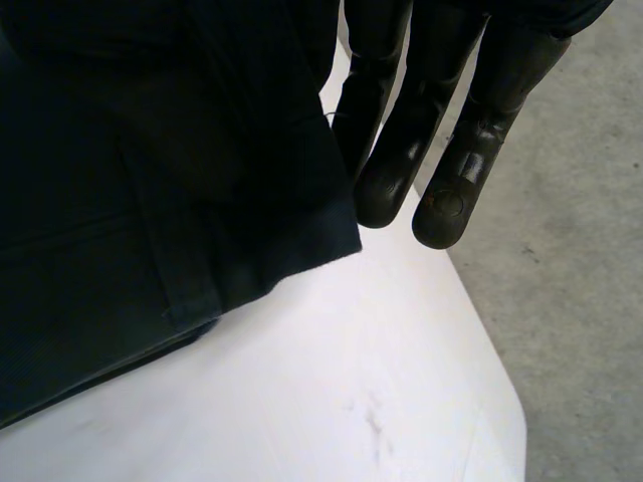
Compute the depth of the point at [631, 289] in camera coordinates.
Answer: About 20.4 inches from the camera.
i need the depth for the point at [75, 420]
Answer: Approximately 5.8 inches.
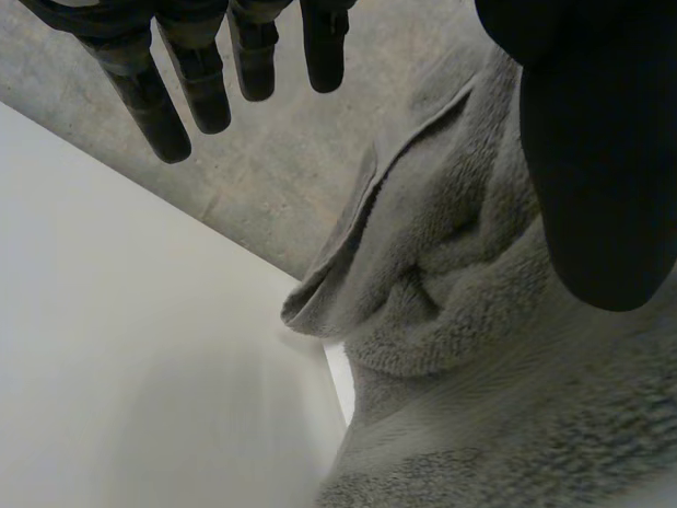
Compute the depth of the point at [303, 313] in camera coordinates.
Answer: About 12.0 inches from the camera.
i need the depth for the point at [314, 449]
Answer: Approximately 9.0 inches.
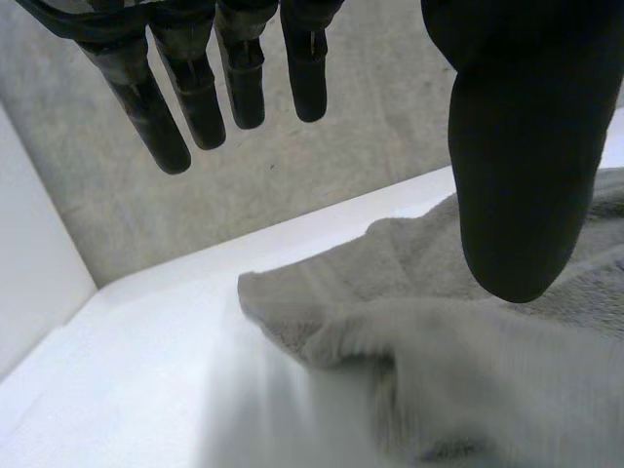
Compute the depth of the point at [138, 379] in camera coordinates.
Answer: About 12.2 inches from the camera.
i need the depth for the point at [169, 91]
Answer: Approximately 23.9 inches.
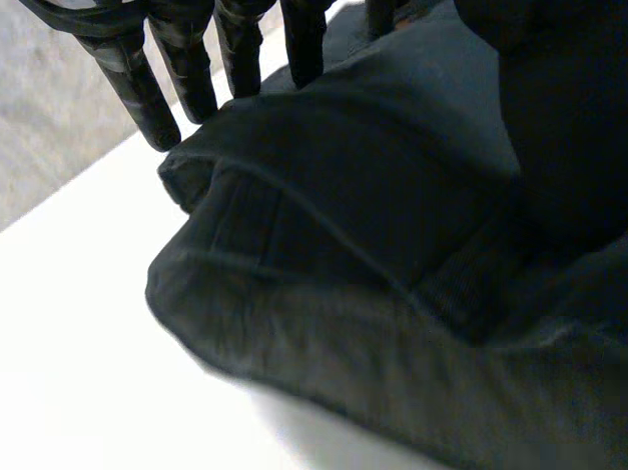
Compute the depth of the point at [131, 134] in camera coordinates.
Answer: About 24.8 inches from the camera.
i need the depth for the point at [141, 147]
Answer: Approximately 20.3 inches.
